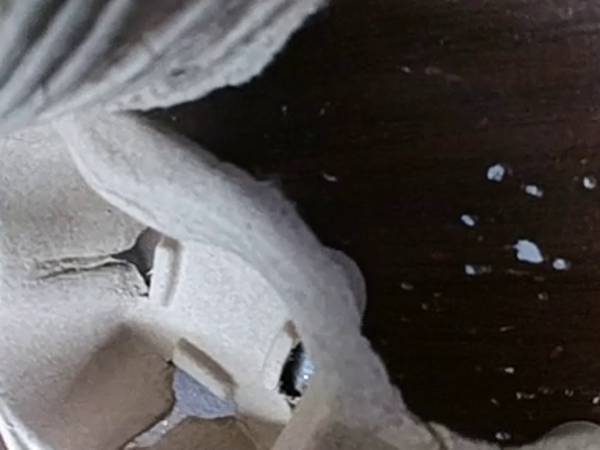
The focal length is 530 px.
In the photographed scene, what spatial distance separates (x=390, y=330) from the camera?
0.106 metres

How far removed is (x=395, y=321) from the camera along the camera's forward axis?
105mm

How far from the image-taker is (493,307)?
94mm

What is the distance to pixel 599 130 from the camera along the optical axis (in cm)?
7.8

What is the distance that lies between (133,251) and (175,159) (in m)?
0.038

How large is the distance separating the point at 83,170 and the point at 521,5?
0.283 feet

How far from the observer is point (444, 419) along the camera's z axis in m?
0.105

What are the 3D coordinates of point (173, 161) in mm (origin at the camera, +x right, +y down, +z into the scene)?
(-22, -11, 91)

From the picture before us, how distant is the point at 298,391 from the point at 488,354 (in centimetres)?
4.4

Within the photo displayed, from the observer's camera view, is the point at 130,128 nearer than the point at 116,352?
Yes

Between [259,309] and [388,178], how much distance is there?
0.135ft

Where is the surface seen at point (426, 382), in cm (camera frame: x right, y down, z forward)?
(2.5, 3.3, 10.5)

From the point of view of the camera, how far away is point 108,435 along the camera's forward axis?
0.119m

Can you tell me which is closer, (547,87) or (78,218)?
(547,87)

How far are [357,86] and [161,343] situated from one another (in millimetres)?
79

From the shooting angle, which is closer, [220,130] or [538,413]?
[538,413]

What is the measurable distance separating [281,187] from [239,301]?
0.027 m

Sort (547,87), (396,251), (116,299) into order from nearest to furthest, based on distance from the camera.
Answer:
(547,87) < (396,251) < (116,299)

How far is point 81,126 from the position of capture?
0.092 meters

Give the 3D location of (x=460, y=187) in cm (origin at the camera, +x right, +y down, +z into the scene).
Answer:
(2.9, -0.7, 9.2)

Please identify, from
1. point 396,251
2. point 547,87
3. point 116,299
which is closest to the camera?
point 547,87

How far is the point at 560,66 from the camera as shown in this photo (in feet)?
0.257

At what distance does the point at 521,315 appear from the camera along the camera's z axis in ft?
0.301
